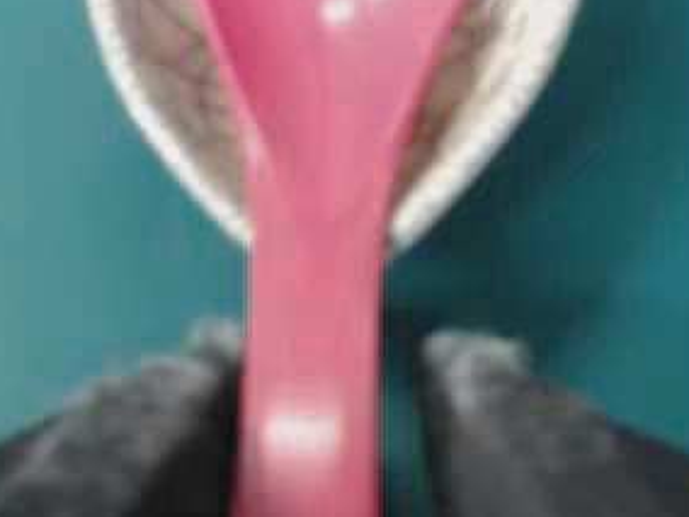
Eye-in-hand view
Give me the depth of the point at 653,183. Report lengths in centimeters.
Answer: 20.3 cm
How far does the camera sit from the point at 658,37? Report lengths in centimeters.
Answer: 21.4 cm
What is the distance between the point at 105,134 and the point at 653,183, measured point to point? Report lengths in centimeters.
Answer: 7.2 cm
